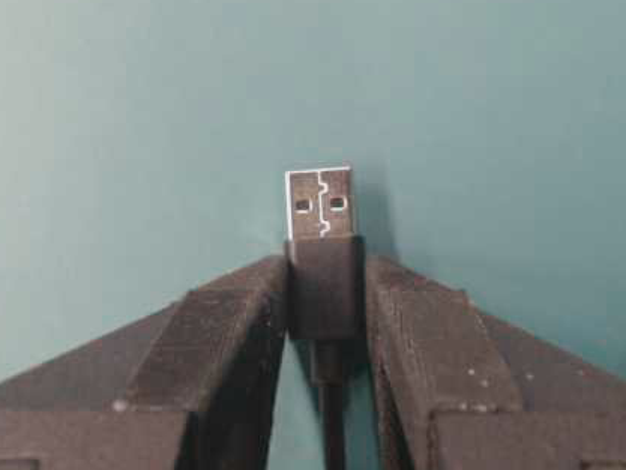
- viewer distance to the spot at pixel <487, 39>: 15.2 centimetres
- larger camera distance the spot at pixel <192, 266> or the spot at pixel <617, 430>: the spot at pixel <192, 266>
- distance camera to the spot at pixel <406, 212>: 15.4 centimetres
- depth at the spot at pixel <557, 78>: 14.9 centimetres
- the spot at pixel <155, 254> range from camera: 15.7 centimetres
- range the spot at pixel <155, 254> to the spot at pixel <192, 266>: 0.6 centimetres
